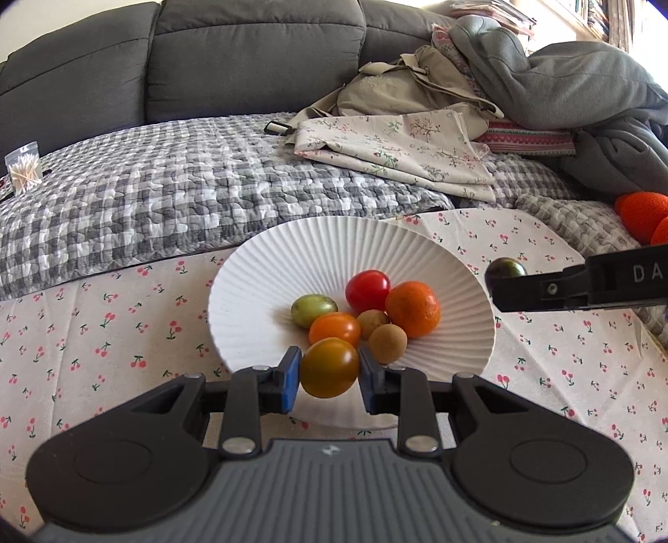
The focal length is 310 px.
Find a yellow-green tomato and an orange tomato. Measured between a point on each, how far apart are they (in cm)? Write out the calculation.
Yellow-green tomato: at (307, 308), depth ≈ 22.2 cm
Orange tomato: at (332, 325), depth ≈ 20.6 cm
Offset in the image plane ≈ 2.1 cm
Depth offset = 22.2 − 20.6 = 1.6 cm
Total distance = √(offset in the image plane² + depth offset²) = √(2.1² + 1.6²) = 2.6 cm
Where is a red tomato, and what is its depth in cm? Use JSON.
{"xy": [367, 291], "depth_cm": 23.6}
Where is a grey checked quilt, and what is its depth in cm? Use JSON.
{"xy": [151, 193], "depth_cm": 29.9}
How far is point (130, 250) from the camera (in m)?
0.28
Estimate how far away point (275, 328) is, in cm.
22.2
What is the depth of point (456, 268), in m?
0.26
